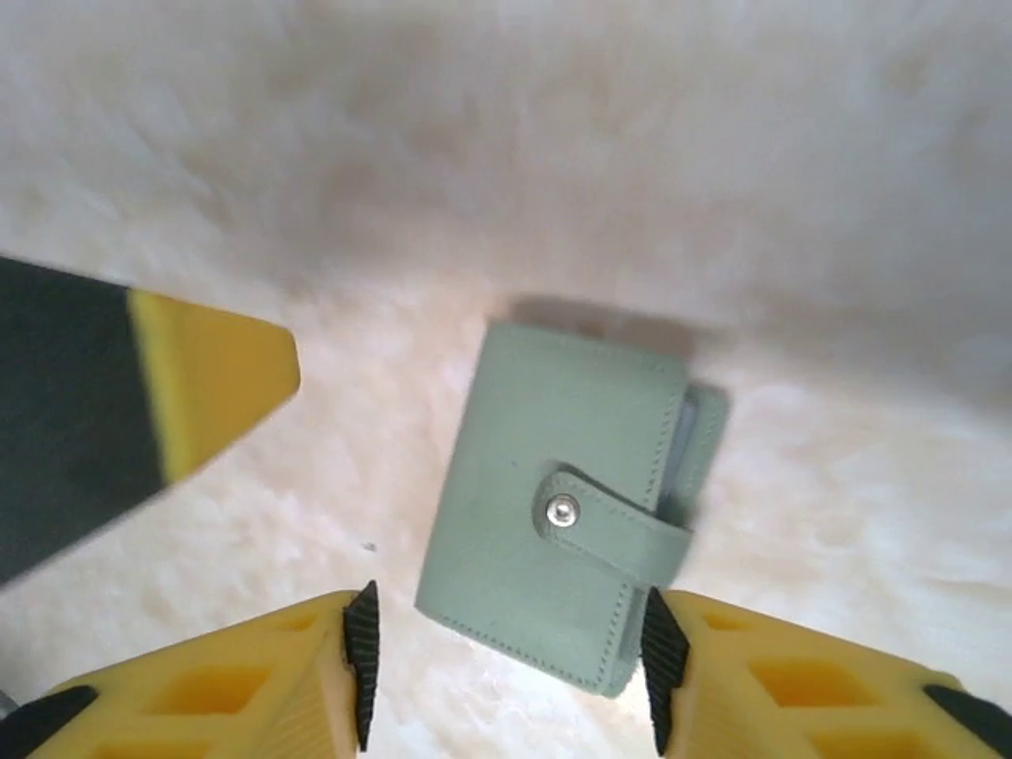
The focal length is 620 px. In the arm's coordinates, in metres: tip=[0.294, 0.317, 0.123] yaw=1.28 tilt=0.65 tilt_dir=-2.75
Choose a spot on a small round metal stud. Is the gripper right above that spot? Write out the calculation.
Small round metal stud: pixel (560, 511)
Going straight down, the gripper lands at: (652, 518)
Offset right in the image ≈ -0.027 m
Offset up in the image ≈ 0.001 m
Image right, in the arm's axes = (cos(yaw), sin(yaw)) = (cos(1.28), sin(1.28)) = (0.287, 0.958)
Image up, in the arm's axes = (-sin(yaw), cos(yaw)) = (-0.958, 0.287)
Move = offset right * image right + offset up * image up = -0.027 * (0.287, 0.958) + 0.001 * (-0.958, 0.287) = (-0.009, -0.026) m
Goal = tip + move = (0.294, 0.317) + (-0.009, -0.026) = (0.285, 0.291) m
Length of the move = sqrt((-0.009)^2 + (-0.026)^2) = 0.028 m
Lined up (within 0.02 m)? 0.028 >= 0.02, so no
